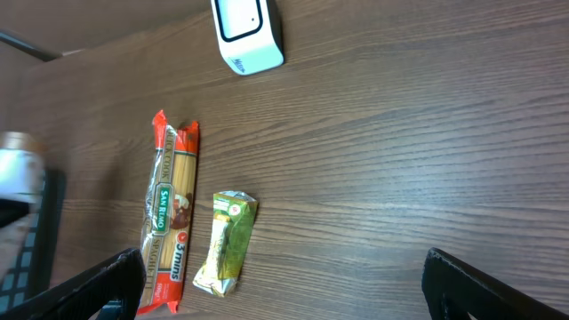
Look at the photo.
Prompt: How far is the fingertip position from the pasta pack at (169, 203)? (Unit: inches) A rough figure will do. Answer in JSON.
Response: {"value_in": 15}

